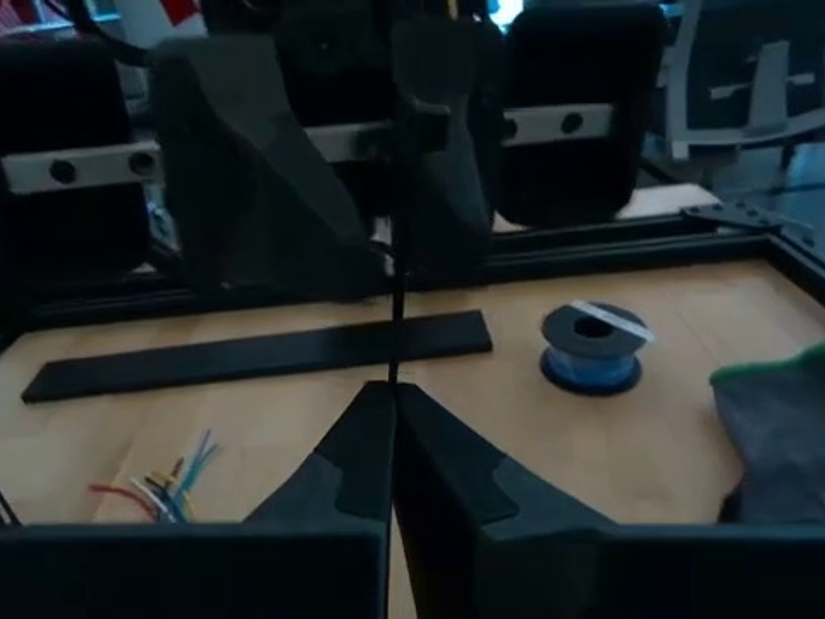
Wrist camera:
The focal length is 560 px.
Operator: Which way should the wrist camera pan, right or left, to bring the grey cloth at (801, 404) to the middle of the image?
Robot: right
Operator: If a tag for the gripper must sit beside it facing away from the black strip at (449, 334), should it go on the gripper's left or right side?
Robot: left
